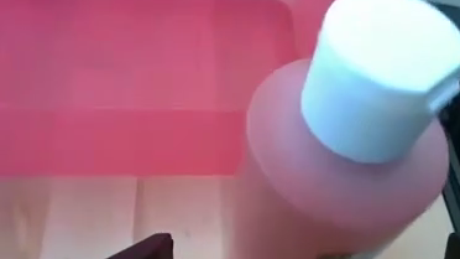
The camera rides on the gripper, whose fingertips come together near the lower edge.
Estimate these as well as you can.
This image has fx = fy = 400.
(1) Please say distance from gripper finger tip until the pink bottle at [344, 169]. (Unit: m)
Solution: Looks like 0.033 m.
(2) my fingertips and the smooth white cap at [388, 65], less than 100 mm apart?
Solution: Yes.
